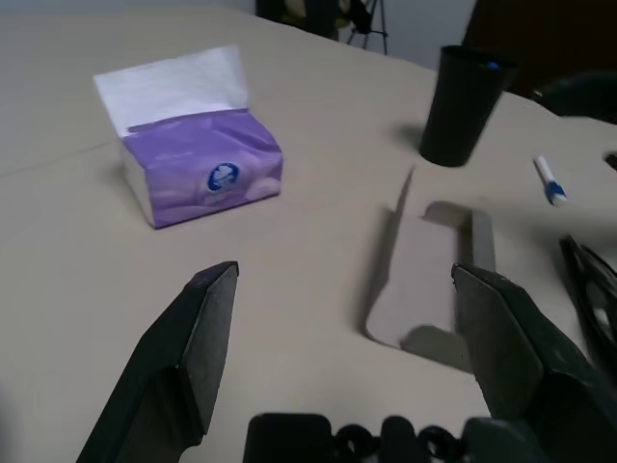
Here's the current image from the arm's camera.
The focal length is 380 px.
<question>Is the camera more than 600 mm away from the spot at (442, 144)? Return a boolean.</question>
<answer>false</answer>
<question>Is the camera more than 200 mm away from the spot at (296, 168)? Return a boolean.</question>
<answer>true</answer>
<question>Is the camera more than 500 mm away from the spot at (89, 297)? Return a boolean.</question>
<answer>false</answer>
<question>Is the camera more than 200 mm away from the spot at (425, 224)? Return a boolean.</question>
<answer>true</answer>
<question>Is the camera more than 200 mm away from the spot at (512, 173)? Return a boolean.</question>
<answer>true</answer>
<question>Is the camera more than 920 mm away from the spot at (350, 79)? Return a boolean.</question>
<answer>false</answer>
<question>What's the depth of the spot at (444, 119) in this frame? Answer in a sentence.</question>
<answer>The range from the camera to the spot at (444, 119) is 410 mm.</answer>
